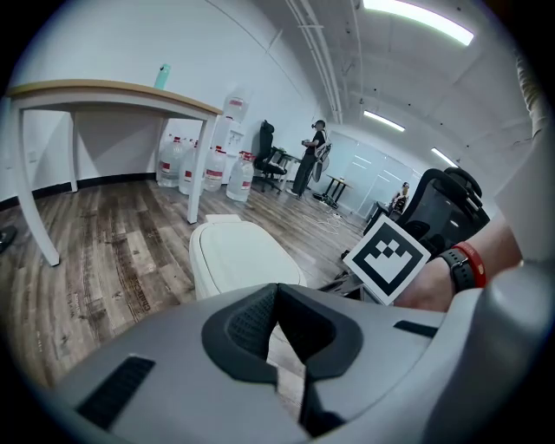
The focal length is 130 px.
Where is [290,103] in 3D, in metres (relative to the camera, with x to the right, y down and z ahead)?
(0.307, -2.692, 2.465)

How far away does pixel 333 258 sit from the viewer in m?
1.32

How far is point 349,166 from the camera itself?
462.2 centimetres

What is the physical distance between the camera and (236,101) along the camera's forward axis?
1.38m

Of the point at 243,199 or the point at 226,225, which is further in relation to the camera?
the point at 243,199

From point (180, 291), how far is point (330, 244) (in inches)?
62.41

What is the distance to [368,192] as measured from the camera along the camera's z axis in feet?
14.75

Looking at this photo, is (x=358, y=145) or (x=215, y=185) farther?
(x=358, y=145)

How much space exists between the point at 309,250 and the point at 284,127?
2.99 m

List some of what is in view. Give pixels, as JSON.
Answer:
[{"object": "white table", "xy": [114, 91]}, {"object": "bin", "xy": [239, 256]}]

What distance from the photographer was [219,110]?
0.60 meters

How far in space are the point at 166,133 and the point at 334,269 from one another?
2.25m

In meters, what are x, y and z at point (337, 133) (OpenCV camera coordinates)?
(2.483, -3.546, 4.544)

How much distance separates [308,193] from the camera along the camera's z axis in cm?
405.3

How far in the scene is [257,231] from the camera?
40.5 cm

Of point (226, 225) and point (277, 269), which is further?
point (226, 225)

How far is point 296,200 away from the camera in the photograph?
2.75m

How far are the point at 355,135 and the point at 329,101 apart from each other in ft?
5.47
